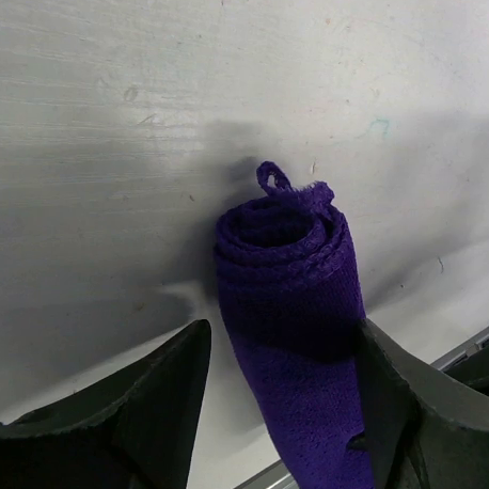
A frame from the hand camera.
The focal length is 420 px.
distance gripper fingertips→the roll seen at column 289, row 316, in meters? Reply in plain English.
Around 0.028 meters, I'd say.

